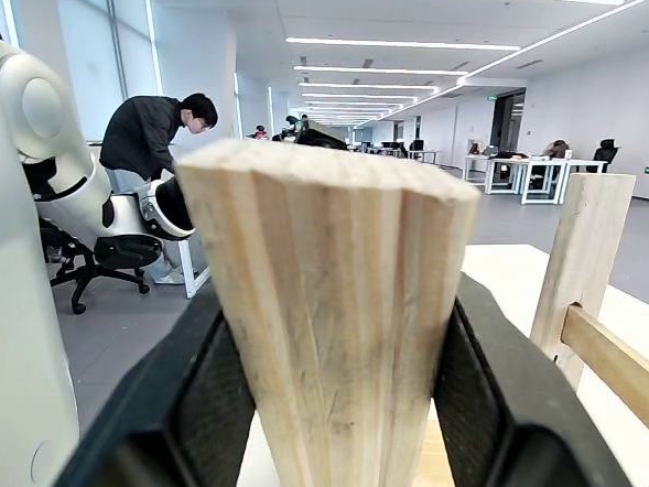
[request] Tell me which of point (585, 284) and point (379, 399) is more distant from the lens.
a: point (585, 284) b: point (379, 399)
[reply] a
[request] Report the depth value at point (346, 402).
a: 0.11m b: 0.08m
[reply] b
[request] Checking: how far is point (296, 306) from my camera right now?
a: 0.06m b: 0.04m c: 0.11m d: 0.02m
[reply] a
[request] Find the distance between point (123, 220) and the camera.
a: 0.11m b: 0.39m c: 0.21m
[reply] b
